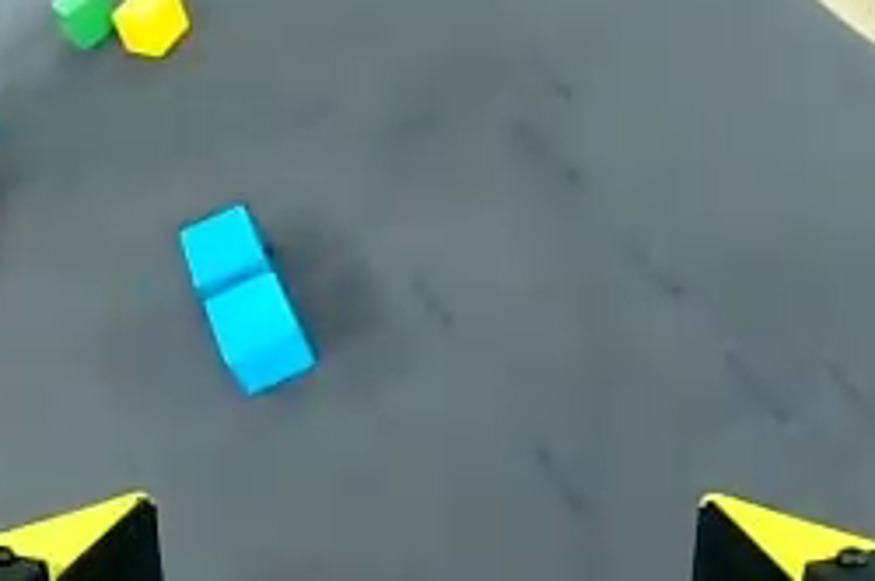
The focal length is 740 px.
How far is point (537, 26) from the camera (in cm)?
39.4
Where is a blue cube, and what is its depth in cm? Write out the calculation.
Pixel: (257, 327)
Endpoints: (235, 285), (281, 383)
Span in the image = √((281 − 235)² + (383 − 285)²) = 108 px
Actual span ≈ 4.1 cm
Depth = focal length × actual span ÷ span in the image = 740 × 4.1 ÷ 108 = 28.1 cm
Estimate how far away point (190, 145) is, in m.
0.364
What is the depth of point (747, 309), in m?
0.285
